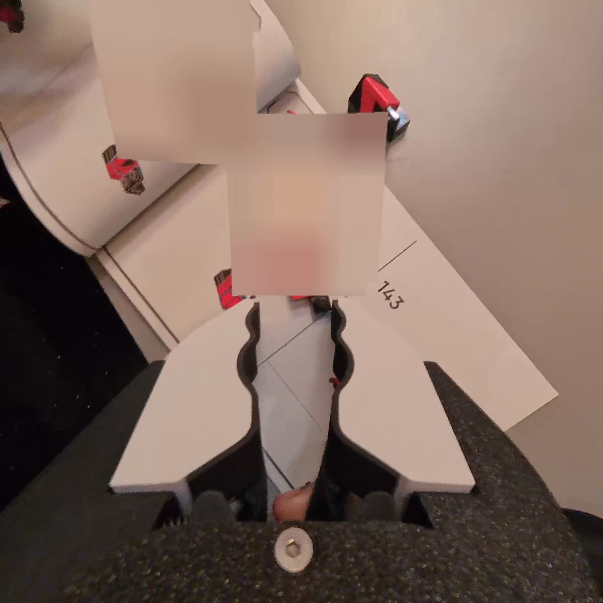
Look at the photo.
> For this image, determine the depth of the spot at pixel (x=364, y=5). No need to be exact.
16 centimeters
> Between the spot at pixel (x=385, y=349) and the spot at pixel (x=592, y=121), what's closest to the camera?
the spot at pixel (x=385, y=349)
> Say the depth of the spot at pixel (x=561, y=338). No need to be exact.
14 centimeters
> Given the spot at pixel (x=78, y=322) and the spot at pixel (x=199, y=395), return the one closer to the camera.
the spot at pixel (x=199, y=395)
